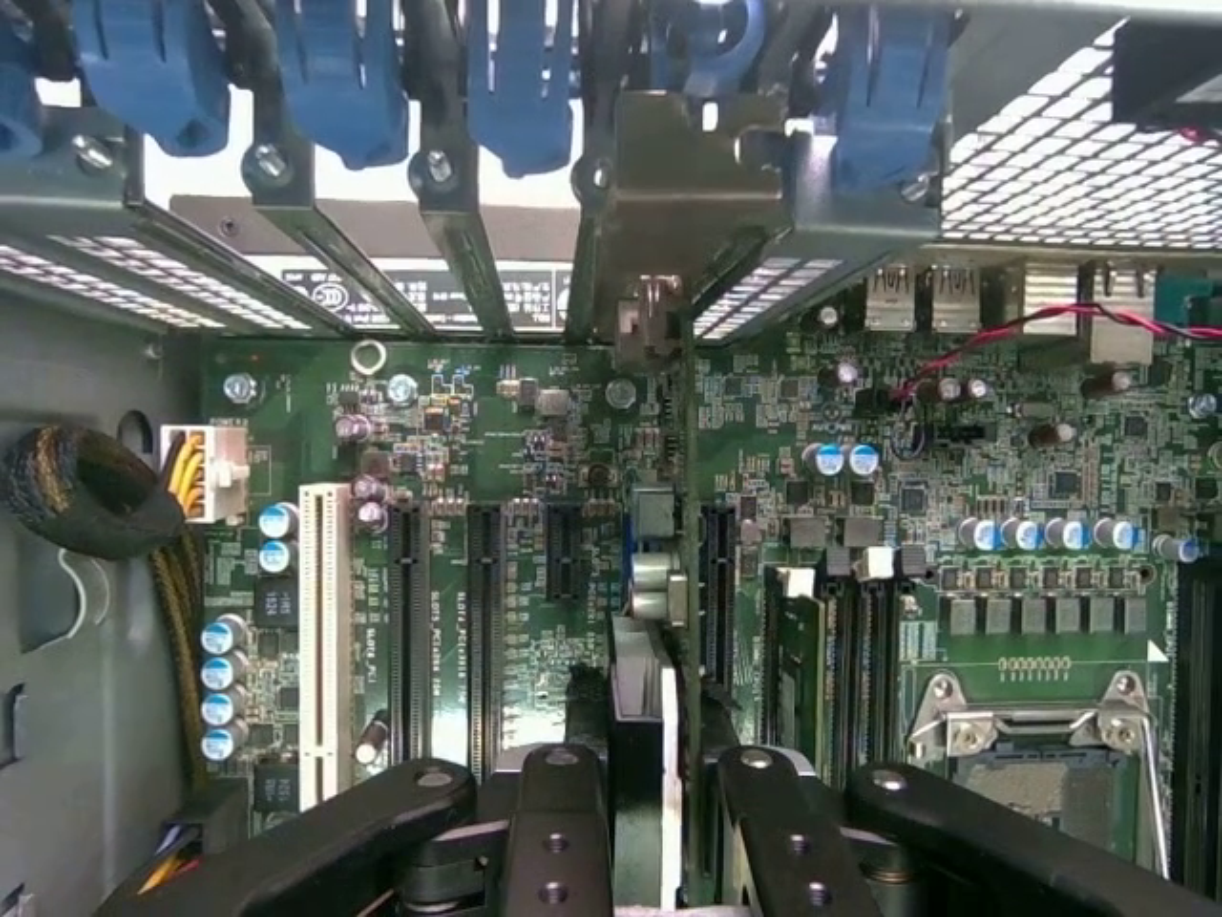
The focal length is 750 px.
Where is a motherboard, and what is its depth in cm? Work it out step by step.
Pixel: (936, 574)
Opposite edges: (207, 560), (1174, 601)
Apparent span = √((1174 - 207)² + (601 - 560)²) = 968 px
Real span ≈ 27.3 cm
Depth = focal length × real span / apparent span = 750 × 27.3 / 968 = 21.2 cm
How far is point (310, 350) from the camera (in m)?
0.198
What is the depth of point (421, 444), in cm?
20.1
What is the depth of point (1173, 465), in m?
0.218
